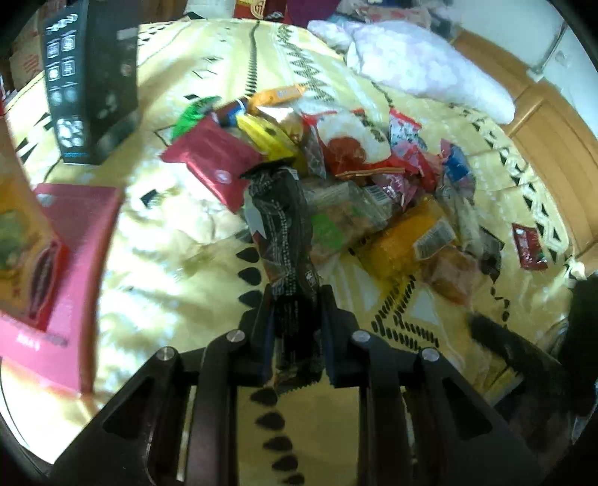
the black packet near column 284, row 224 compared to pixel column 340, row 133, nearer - The black packet near column 284, row 224
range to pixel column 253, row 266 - 17.2 cm
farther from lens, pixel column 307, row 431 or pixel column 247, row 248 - Pixel column 247, row 248
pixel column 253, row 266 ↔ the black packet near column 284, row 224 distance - 7.8 cm
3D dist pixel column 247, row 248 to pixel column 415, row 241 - 13.6 cm
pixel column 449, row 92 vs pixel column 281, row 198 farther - Pixel column 449, row 92
